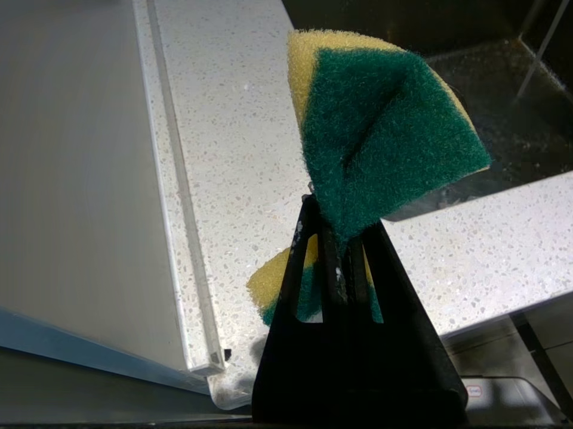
Tell me the distance from the viewpoint to the surface at (424, 289). (Unit: centimetres) Digits only.
30.1
Range to the surface at (254, 358)? (Unit: centimetres) Digits only.
28.6
Report the point-to-point distance between the surface at (419, 227) and the surface at (447, 68). (Unit: centimetres) Digits only.
52.3
Kindly provide the distance between the surface at (295, 167) and the surface at (422, 284). (Unit: centimetres) Digits only.
15.5
Tell me which of the surface at (419, 227) and the surface at (248, 372) sits nearer to the lens.
surface at (248, 372)
Tell me the distance between the camera and the surface at (447, 68). (Unit: centimetres) Digits only.
72.3
